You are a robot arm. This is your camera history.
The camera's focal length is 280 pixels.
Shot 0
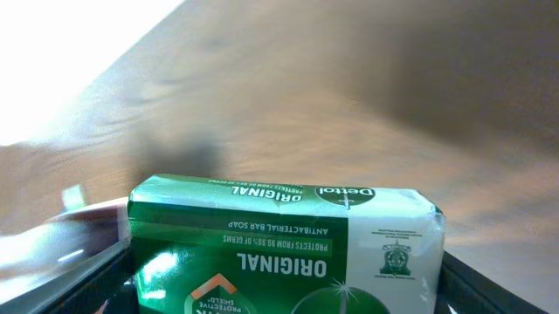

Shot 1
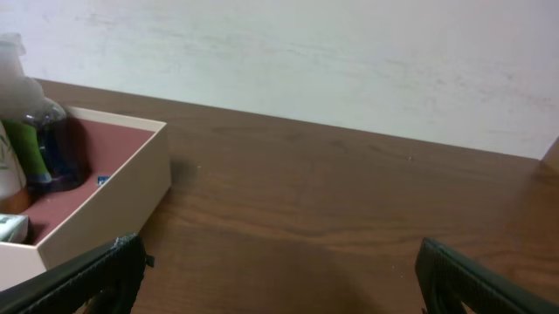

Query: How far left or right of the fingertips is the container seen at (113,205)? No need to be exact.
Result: Left by 147 mm
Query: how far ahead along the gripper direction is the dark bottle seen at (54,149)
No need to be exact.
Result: 215 mm
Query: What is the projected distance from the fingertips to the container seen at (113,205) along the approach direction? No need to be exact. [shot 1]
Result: 138 mm
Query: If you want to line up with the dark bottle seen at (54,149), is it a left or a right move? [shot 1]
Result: Left
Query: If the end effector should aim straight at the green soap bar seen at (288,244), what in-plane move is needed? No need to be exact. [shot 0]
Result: Right by 3 mm and up by 21 mm
